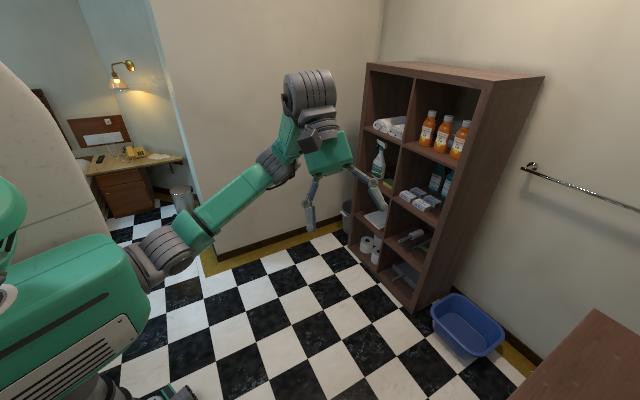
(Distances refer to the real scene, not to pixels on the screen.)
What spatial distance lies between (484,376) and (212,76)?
7.553ft

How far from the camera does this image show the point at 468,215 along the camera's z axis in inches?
56.79

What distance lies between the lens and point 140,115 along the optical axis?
8.309ft

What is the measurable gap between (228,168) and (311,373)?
1.375 m

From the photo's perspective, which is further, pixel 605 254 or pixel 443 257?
pixel 443 257

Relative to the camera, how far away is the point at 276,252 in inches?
88.52

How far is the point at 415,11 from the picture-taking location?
1.613m

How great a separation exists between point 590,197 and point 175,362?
224.4 centimetres

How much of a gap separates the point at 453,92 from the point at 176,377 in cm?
220.5

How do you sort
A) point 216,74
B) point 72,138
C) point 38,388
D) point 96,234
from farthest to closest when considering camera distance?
point 72,138, point 216,74, point 96,234, point 38,388

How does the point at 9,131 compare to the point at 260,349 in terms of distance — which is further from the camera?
the point at 260,349

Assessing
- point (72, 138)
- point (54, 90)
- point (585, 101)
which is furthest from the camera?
point (72, 138)

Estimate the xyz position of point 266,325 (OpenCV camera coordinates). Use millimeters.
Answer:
(-348, 817, 1686)

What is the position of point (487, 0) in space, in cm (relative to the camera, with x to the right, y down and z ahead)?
(82.1, -97.8, 127.0)

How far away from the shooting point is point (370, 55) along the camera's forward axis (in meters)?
1.934

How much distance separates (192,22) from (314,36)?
2.359 ft

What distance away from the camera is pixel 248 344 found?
62.22 inches

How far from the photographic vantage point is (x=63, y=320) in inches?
17.61

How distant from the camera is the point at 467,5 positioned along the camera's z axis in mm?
1352

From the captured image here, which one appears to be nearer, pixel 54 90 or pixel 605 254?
pixel 605 254

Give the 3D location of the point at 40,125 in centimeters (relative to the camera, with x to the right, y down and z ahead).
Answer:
(-53.1, -14.2, 49.2)

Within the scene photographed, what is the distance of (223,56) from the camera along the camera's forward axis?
1.472 m

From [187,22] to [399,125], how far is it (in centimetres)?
125.4
